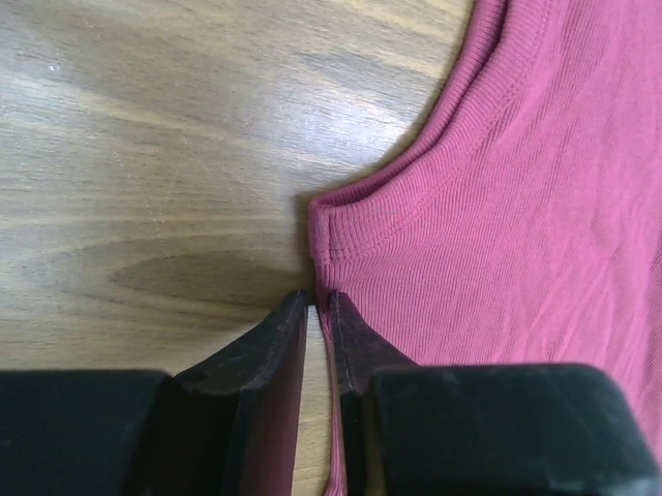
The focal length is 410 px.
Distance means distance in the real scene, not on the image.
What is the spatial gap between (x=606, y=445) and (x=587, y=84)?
17.6cm

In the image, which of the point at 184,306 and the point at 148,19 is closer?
the point at 148,19

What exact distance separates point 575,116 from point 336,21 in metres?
0.11

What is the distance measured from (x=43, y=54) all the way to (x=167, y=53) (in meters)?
0.03

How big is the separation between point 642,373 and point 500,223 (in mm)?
200

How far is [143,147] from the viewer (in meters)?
0.11

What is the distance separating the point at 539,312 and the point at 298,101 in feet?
0.51

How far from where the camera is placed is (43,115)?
4.05 inches

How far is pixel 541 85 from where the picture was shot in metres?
0.15

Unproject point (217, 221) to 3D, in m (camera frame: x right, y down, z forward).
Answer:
(-0.037, -0.010, 0.130)

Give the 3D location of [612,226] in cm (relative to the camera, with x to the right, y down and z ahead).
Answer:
(14.0, -1.4, 20.1)

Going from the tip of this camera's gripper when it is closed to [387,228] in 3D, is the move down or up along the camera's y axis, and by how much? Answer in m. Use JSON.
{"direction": "up", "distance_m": 0.025}

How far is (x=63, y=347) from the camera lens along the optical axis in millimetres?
125

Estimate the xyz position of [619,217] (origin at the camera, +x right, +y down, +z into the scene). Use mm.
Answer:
(143, -18, 201)

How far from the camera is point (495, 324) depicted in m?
0.19

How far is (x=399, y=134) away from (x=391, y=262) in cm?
4.8

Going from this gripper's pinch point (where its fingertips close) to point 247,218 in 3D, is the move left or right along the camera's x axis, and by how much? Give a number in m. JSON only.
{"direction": "left", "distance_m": 0.022}

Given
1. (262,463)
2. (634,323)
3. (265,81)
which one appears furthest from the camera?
(634,323)

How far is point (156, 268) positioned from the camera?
0.13 m

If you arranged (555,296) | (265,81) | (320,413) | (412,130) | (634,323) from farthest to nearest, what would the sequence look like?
(634,323), (555,296), (320,413), (412,130), (265,81)

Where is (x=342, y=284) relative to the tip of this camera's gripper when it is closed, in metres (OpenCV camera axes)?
(0.009, -0.005, 0.002)

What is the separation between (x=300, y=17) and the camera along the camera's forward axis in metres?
0.12

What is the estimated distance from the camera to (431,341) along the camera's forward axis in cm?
18.1

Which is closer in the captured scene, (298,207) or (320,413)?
(298,207)

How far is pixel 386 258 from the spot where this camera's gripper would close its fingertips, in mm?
30

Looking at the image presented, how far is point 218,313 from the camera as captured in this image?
14.1 cm
